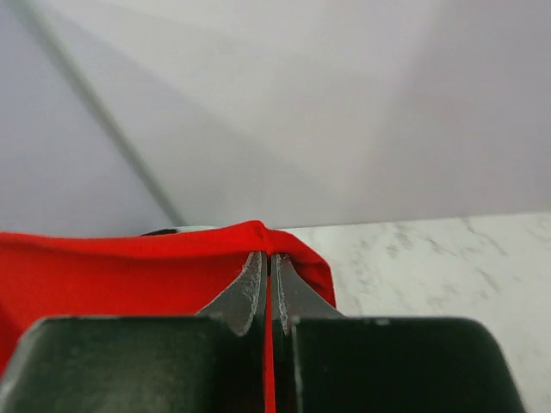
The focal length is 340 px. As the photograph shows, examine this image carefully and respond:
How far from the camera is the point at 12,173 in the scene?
825 mm

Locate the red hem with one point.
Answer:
(129, 267)

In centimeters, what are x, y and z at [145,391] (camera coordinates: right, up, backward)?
(-1.1, -1.7, -3.0)

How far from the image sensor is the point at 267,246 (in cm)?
14.3

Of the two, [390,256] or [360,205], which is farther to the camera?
[360,205]

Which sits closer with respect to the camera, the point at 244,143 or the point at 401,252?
the point at 401,252

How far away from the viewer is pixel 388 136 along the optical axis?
78.2 centimetres

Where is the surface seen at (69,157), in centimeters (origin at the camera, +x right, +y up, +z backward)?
(-58.1, 14.3, -94.8)

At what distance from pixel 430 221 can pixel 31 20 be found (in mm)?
1180

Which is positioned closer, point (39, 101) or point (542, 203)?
point (542, 203)

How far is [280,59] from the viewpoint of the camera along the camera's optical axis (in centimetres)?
74.6

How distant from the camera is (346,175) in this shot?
0.90 m

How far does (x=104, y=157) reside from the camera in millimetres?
1041

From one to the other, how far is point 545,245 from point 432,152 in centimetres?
30.6

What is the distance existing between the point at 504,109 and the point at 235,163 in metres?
0.67

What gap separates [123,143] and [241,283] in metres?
1.13

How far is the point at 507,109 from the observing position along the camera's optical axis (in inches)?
26.00

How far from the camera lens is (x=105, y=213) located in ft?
3.39
